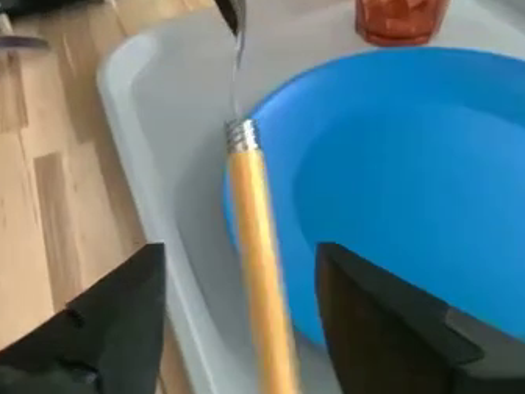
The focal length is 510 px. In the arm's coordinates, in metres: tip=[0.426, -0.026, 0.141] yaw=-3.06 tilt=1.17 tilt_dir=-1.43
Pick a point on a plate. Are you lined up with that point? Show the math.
Plate: pixel (458, 161)
Where the gripper would land, going straight down: (253, 315)
Error right in the image ≈ 0.127 m
Error up in the image ≈ 0.160 m
Image right, in the arm's axes = (cos(yaw), sin(yaw)) = (cos(-3.06), sin(-3.06)) = (-0.997, -0.082)
Image up, in the arm's axes = (-sin(yaw), cos(yaw)) = (0.082, -0.997)
Move = error right · image right + error up · image up = 0.127 · (-0.997, -0.082) + 0.160 · (0.082, -0.997) = (-0.113, -0.170) m
Target = tip + move = (0.426, -0.026) + (-0.113, -0.170) = (0.313, -0.196) m
Distance to move = √((-0.113)² + (-0.170)²) = 0.204 m
Lined up (within 0.02 m)? 0.204 ≥ 0.02, so no
